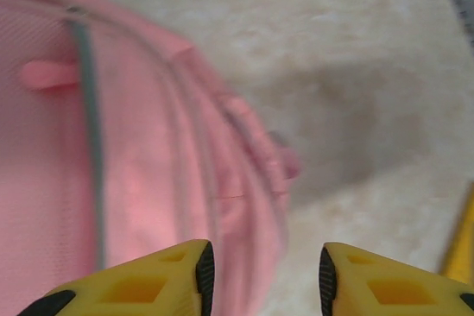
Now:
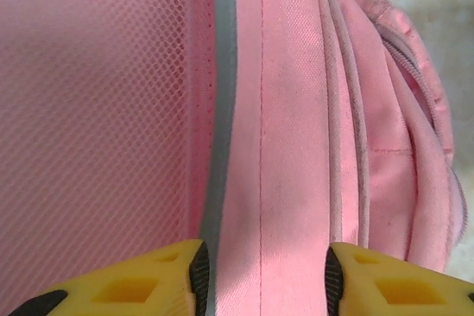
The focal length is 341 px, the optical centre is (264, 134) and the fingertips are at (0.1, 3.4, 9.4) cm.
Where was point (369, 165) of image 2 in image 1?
[217, 209]
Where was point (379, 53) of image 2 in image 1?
[221, 131]
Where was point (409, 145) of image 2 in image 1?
[247, 192]
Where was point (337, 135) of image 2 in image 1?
[188, 192]
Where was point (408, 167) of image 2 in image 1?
[247, 207]
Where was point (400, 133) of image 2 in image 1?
[240, 184]
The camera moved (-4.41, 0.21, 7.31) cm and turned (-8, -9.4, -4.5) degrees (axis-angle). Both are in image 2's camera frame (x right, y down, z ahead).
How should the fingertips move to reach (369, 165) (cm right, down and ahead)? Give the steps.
Match in image 1: (217, 209)
Lens distortion: small
Corrected for the turn = (217, 209) rotated by (8, 9.4, 4.5) degrees = (270, 158)
Parallax in x = 270 - 369 = -99 px
Pixels from centre = 270 - 264 = 6 px
Depth = (focal length * move right - pixels from centre * move ahead) / parallax = (341 * (-4.41) - 6 * 7.31) / (-99) = (-1503.81 - 43.86) / (-99) = -1547.67 / (-99) = 15.6 cm
Right of the camera = (x - centre x) * depth / focal length = (369 - 264) * 15.6 / 341 = 4.8 cm
Down from the camera = (y - centre y) * depth / focal length = (165 - 134) * 15.6 / 341 = 1.4 cm
From the fingertips = (right, down, depth) - fingertips = (4.8, 1.4, 15.6) - (0.1, 3.4, 9.4) = (4.7, -2.0, 6.2) cm
Is that point where the fingertips would close? no
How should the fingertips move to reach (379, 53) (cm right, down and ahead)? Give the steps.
Match in image 1: (221, 131)
Lens distortion: small
Corrected for the turn = (221, 131) rotated by (8, 9.4, 4.5) degrees = (279, 82)
Parallax in x = 279 - 379 = -100 px
Pixels from centre = 279 - 264 = 15 px
Depth = (focal length * move right - pixels from centre * move ahead) / parallax = (341 * (-4.41) - 15 * 7.31) / (-100) = (-1503.81 - 109.65) / (-100) = -1613.46 / (-100) = 16.1 cm
Right of the camera = (x - centre x) * depth / focal length = (379 - 264) * 16.1 / 341 = 5.4 cm
Down from the camera = (y - centre y) * depth / focal length = (53 - 134) * 16.1 / 341 = -3.8 cm
From the fingertips = (right, down, depth) - fingertips = (5.4, -3.8, 16.1) - (0.1, 3.4, 9.4) = (5.3, -7.2, 6.7) cm
Is that point where the fingertips would close? no
